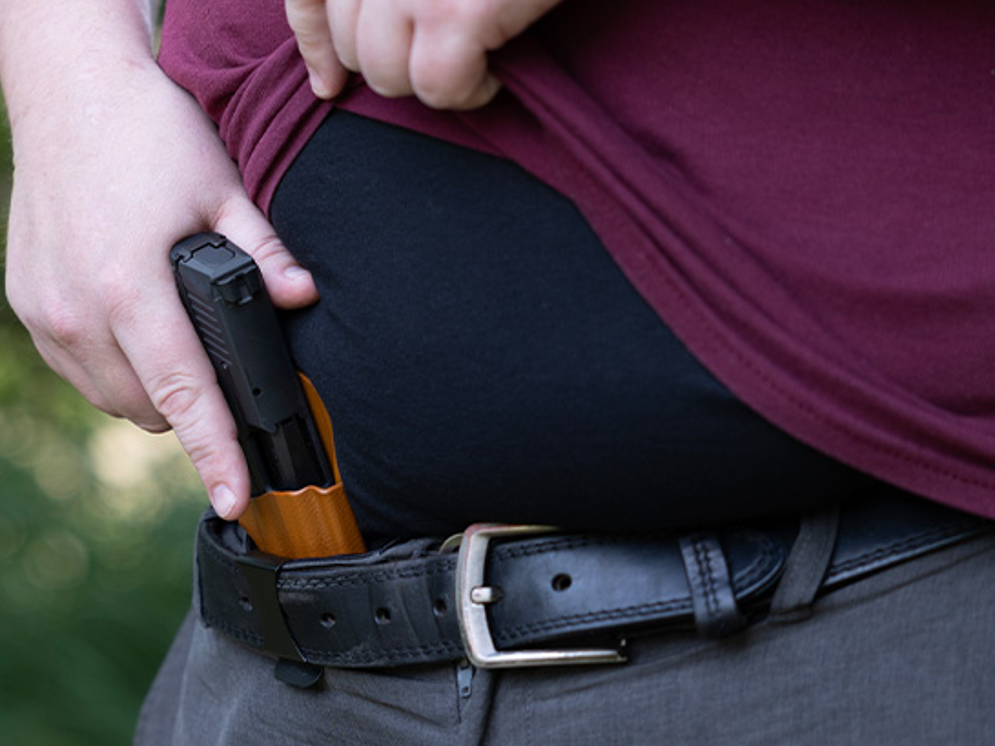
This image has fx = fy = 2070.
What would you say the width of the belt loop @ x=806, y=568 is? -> about 1.4 centimeters
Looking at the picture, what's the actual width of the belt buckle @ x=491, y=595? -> about 5.0 centimeters
